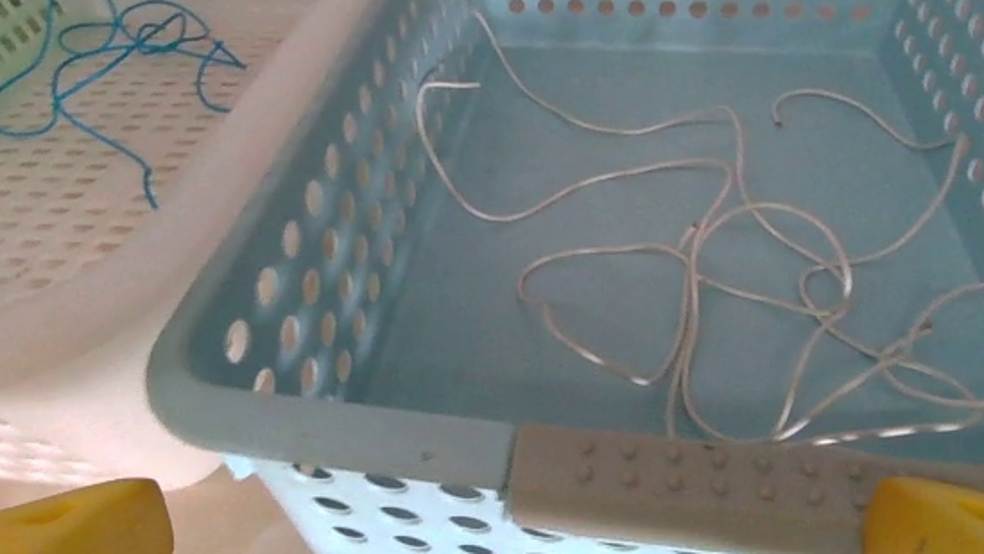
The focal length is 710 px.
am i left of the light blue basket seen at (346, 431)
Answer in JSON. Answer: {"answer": false}
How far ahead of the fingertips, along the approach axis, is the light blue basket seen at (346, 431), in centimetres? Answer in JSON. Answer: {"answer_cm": 1.7}
